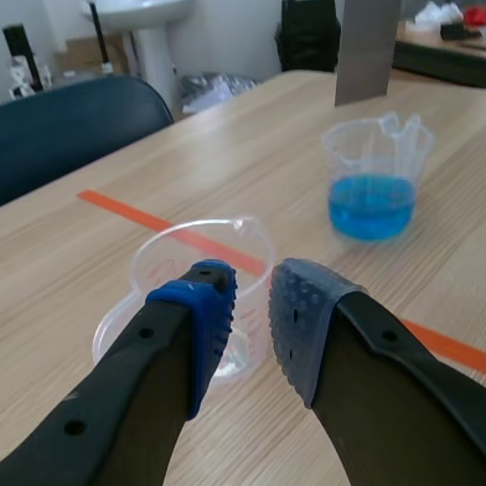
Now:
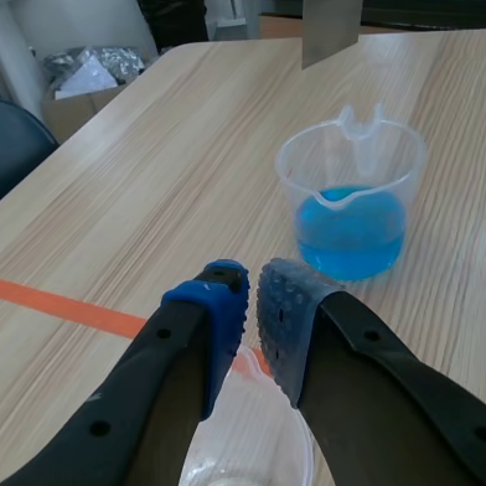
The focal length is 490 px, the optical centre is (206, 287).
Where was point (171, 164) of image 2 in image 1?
[256, 148]
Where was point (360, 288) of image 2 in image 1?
[366, 245]
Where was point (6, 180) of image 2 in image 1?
[128, 141]
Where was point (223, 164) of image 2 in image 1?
[296, 155]
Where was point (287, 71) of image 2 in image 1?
[373, 102]
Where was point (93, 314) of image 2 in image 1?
[166, 226]
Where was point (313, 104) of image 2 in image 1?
hidden
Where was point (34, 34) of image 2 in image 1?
[179, 54]
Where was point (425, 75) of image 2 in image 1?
out of view
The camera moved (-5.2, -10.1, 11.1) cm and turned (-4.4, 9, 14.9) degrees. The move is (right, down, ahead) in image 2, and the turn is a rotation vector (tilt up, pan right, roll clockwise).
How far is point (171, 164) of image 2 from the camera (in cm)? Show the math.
Match in image 1: (256, 148)
Lens distortion: small
Without the rotation = (256, 148) rotated by (4.4, -9, -14.9) degrees = (136, 108)
Shift in y = 108 - 164 = -56 px
Pixels from centre = 108 - 287 = -179 px
Depth = (focal length · move down - pixels from centre · move ahead) / shift = (490 · (-10.1) - (-179) · 11.1) / (-56) = (-4949 - (-1986.9)) / (-56) = -2962.1 / (-56) = 52.9 cm
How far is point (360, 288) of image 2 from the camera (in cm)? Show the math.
Match in image 1: (366, 245)
Lens distortion: small
Without the rotation = (366, 245) rotated by (4.4, -9, -14.9) degrees = (266, 180)
Shift in y = 180 - 288 = -108 px
Pixels from centre = 180 - 287 = -107 px
Depth = (focal length · move down - pixels from centre · move ahead) / shift = (490 · (-10.1) - (-107) · 11.1) / (-108) = (-4949 - (-1187.7)) / (-108) = -3761.3 / (-108) = 34.8 cm
